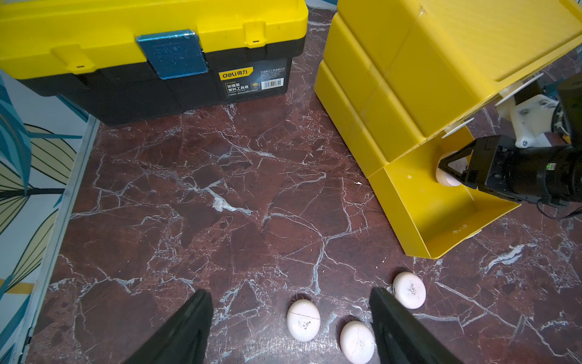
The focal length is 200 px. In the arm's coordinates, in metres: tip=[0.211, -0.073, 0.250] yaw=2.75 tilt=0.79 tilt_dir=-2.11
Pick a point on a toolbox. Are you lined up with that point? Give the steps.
Toolbox: at (140, 59)
Spot straight below the gripper: (268, 264)
Offset right in the image ≈ -0.167 m
Offset up in the image ≈ 0.226 m
Image right, in the arm's axes = (cos(yaw), sin(yaw)) = (cos(2.75), sin(2.75)) = (-0.924, 0.382)
Image up, in the arm's axes = (-sin(yaw), cos(yaw)) = (-0.382, -0.924)
Move = offset right × image right + offset up × image up = -0.167 × (-0.924, 0.382) + 0.226 × (-0.382, -0.924) = (0.068, -0.273) m
Goal = tip + move = (0.211, -0.073) + (0.068, -0.273) = (0.279, -0.346) m
Distance to move = √(0.068² + (-0.273)²) = 0.281 m
Lined up (within 0.02 m)? 0.281 ≥ 0.02, so no
